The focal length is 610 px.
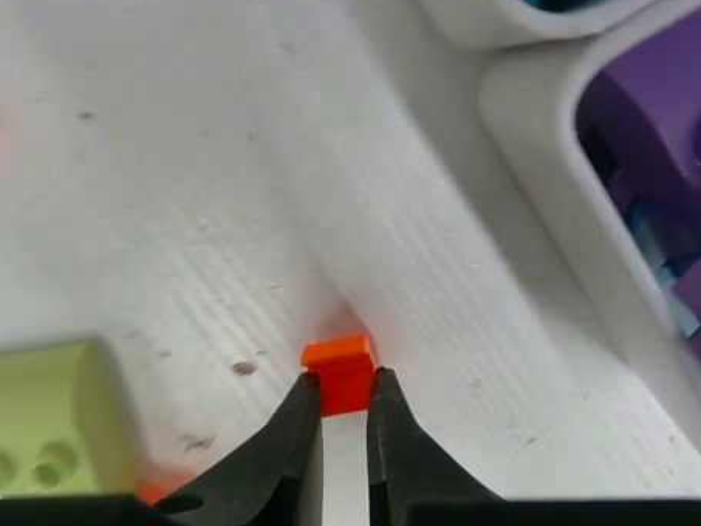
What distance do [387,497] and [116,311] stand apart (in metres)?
0.107

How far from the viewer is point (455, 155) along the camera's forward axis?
0.464 feet

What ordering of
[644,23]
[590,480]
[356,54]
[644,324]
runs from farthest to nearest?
1. [590,480]
2. [356,54]
3. [644,324]
4. [644,23]

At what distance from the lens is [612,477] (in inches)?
6.47

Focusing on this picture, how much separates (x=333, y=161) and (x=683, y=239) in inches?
3.02

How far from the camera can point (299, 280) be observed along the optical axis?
15.2 cm

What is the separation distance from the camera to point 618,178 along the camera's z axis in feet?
0.344

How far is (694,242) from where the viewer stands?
0.300ft

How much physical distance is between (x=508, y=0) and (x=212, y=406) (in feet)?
0.424

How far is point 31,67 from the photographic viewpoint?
0.460 feet

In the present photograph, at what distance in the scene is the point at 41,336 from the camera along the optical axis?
0.523ft

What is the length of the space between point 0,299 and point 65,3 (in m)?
0.073

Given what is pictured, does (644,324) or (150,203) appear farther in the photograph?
(150,203)

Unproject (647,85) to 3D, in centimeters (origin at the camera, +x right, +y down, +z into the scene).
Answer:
(4.2, -2.5, 8.6)

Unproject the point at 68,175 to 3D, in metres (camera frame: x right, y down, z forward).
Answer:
(-0.066, -0.020, 0.147)

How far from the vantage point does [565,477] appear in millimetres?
165

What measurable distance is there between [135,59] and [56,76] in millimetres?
19

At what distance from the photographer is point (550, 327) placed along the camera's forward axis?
152 millimetres

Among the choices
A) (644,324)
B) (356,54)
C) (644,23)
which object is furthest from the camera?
(356,54)

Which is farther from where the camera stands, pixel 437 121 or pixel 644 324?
pixel 437 121

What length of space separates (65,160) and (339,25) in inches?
2.77

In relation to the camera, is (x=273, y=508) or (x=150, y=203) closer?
(x=273, y=508)

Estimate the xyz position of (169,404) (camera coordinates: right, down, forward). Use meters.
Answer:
(-0.049, 0.038, 0.164)
